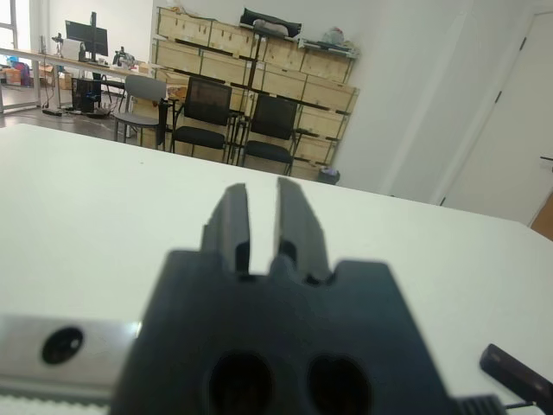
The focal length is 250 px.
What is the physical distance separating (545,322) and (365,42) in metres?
3.168

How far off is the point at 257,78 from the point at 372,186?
70.08 inches

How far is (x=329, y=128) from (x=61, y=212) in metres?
3.030

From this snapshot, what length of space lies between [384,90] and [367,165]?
2.627ft

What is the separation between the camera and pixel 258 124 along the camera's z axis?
2777 millimetres

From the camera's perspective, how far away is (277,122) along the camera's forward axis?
9.138ft

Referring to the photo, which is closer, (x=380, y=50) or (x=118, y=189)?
(x=118, y=189)

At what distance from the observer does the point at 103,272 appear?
0.261 metres

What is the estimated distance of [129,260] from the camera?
0.938 feet

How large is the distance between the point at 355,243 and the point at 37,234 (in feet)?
1.450

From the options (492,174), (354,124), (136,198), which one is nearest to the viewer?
(136,198)

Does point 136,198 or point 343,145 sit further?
point 343,145

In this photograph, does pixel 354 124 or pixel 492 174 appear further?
pixel 354 124

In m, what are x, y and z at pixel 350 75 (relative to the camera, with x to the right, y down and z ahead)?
(1.018, -1.524, 2.915)

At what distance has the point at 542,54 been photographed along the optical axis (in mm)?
1789

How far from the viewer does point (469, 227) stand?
652 millimetres

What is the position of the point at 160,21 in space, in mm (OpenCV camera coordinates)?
(-1012, -1878, 2533)

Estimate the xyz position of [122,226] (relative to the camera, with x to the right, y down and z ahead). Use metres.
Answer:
(-0.185, 0.023, 0.340)

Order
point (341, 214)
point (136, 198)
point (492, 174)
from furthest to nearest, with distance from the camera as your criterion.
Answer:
1. point (492, 174)
2. point (341, 214)
3. point (136, 198)

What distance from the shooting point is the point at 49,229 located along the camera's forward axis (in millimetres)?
301

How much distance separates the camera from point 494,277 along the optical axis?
43.3 cm

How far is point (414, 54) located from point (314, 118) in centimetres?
110.0

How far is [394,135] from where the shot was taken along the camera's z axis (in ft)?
8.936
